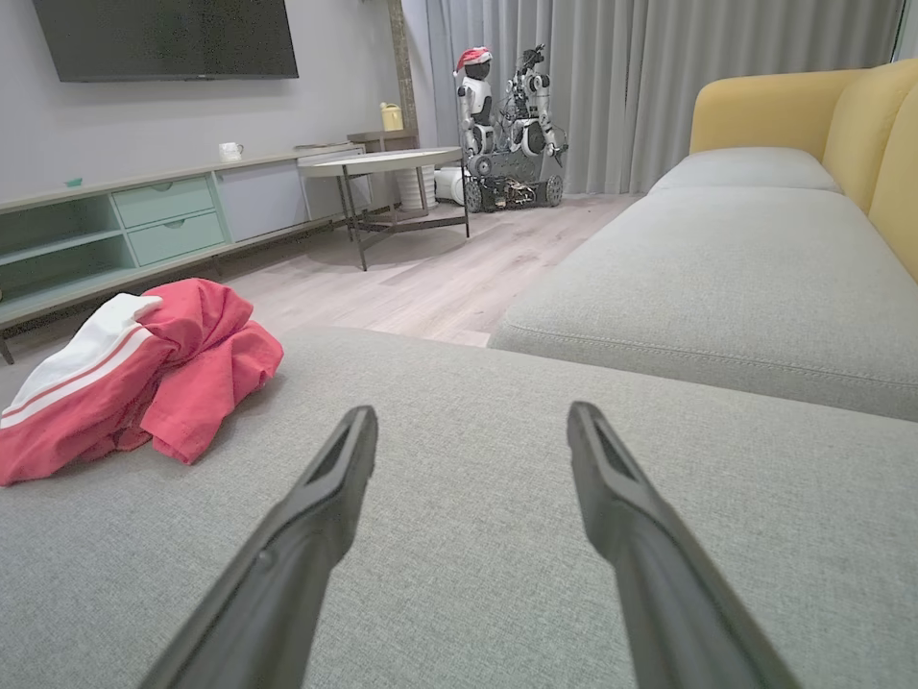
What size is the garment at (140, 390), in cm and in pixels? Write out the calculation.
Actual size ≈ 20.9 cm
Endpoints: (51, 474), (240, 297)
Size in pixels = sqrt((240 - 51)^2 + (474 - 297)^2) = 259 px
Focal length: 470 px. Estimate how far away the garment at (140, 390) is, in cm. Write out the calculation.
Depth = focal length * actual size / size in pixels = 470 * 20.9 / 259 = 37.9 cm
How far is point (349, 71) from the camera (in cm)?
305.6
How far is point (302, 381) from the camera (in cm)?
46.4
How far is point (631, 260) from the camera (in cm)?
75.1
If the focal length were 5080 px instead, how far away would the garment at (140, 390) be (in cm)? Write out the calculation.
Depth = focal length * actual size / size in pixels = 5080 * 20.9 / 259 = 409.9 cm
